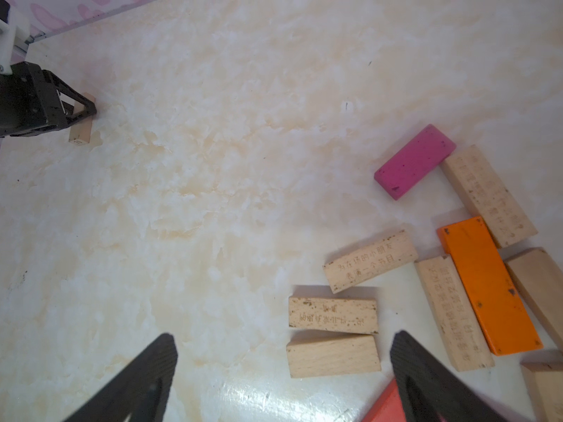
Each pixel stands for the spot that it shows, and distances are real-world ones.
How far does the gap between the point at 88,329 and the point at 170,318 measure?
131mm

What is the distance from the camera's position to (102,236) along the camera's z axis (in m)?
0.324

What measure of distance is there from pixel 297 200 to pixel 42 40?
0.632m

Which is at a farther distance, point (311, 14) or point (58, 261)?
point (58, 261)

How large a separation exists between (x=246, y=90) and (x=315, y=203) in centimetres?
16.2

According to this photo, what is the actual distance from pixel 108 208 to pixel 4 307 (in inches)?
9.32

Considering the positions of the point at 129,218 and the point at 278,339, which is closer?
the point at 278,339

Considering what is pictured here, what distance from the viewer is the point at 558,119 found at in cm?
19.1

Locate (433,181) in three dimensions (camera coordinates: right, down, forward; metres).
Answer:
(0.135, -0.024, 0.211)

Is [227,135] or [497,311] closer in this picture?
[497,311]

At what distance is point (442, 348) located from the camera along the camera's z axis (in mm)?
188

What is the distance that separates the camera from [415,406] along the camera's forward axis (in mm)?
81

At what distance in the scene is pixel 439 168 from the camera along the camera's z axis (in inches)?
8.33

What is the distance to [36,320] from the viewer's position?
0.335m

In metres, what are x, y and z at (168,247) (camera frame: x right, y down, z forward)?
(-0.138, 0.041, 0.287)

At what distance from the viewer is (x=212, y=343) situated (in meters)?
0.248

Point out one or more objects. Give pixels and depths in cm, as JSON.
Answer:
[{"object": "orange block", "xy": [488, 285], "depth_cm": 17.5}]

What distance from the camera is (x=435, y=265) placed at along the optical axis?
7.37 inches
